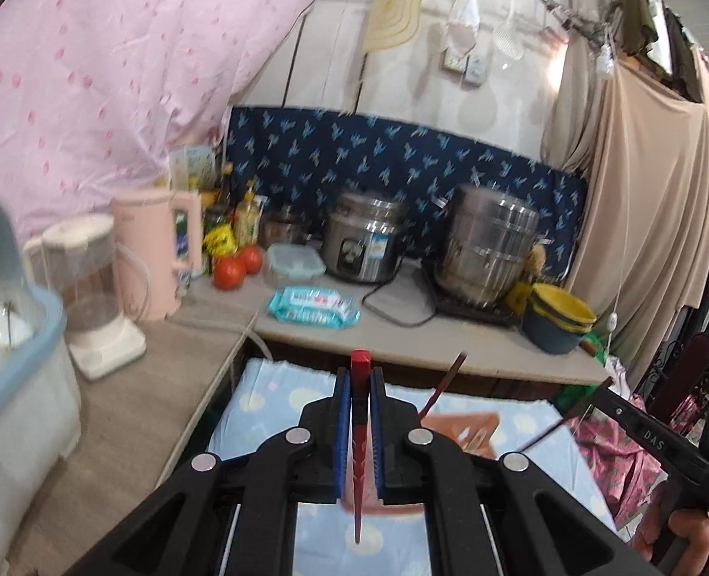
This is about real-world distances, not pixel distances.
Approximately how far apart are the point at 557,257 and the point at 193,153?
4.498ft

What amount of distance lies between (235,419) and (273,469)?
1.394 feet

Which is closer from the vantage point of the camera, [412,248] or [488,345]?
[488,345]

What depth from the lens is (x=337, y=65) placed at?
3.194ft

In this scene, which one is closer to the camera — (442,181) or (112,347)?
(112,347)

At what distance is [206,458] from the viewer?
0.06 m

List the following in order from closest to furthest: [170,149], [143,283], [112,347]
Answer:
[112,347] < [143,283] < [170,149]

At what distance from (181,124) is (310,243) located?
2.050 ft

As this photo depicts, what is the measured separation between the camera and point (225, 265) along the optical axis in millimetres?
728

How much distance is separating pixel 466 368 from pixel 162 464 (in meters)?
0.62

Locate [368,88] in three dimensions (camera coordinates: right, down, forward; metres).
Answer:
(0.049, -0.770, 1.009)

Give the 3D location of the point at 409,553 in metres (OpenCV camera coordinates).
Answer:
(0.067, 0.330, 0.274)

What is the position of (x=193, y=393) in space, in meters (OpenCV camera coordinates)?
(-0.240, 0.156, 0.397)

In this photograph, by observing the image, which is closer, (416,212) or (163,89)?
(163,89)

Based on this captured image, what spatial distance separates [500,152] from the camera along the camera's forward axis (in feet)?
3.20

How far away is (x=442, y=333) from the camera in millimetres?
760

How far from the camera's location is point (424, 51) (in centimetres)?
92.9

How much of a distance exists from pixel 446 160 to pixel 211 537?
1145 mm

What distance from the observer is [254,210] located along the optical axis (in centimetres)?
95.6

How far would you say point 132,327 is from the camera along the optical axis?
1.460ft

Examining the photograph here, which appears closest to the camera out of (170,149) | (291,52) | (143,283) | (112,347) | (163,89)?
(112,347)

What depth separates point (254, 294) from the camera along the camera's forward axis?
2.460 feet

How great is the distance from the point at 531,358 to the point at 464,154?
72.9cm
